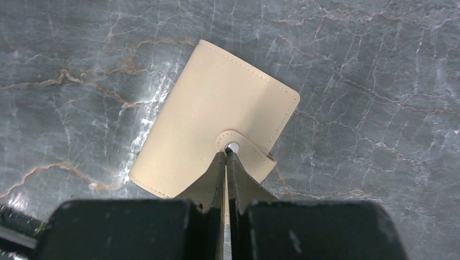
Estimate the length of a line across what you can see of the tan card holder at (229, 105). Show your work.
True size ≈ 8.3 cm
Edge pixels: (163, 108), (273, 166)
Size in the image = √((273 - 163)² + (166 - 108)²) = 124 px
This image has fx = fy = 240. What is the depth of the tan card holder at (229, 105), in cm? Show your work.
Depth = focal length × true size / size in the image = 240 × 8.3 / 124 = 16.1 cm
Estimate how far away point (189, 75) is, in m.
0.152
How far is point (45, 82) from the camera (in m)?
0.163
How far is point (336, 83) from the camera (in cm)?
16.3
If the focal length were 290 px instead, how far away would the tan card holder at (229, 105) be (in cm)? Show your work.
Depth = focal length × true size / size in the image = 290 × 8.3 / 124 = 19.4 cm
